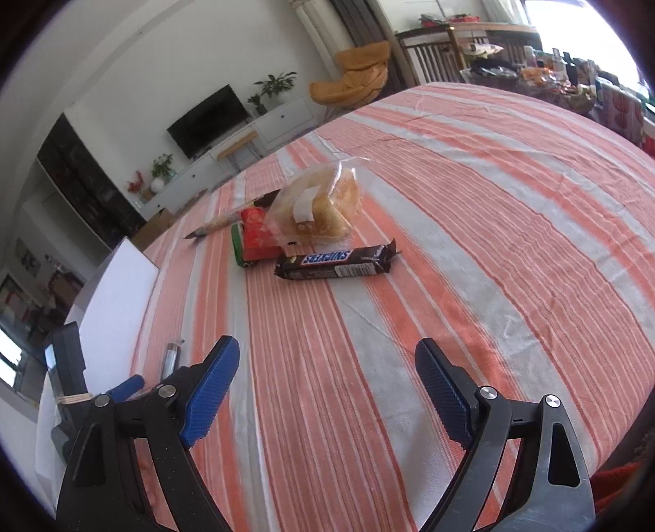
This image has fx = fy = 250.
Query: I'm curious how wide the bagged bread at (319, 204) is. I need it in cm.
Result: 8.8 cm.
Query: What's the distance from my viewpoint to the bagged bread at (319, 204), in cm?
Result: 21.0 cm.
